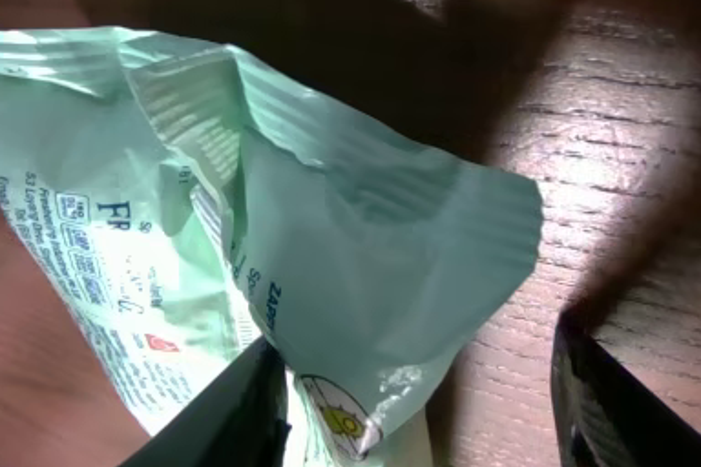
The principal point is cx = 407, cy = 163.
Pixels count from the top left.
Relative to the camera, what is the 3D location of the pale green wipes pack? Give three values in inches along the axes x right, y down, z forward.
Answer: (-1.3, 0.1, 3.6)
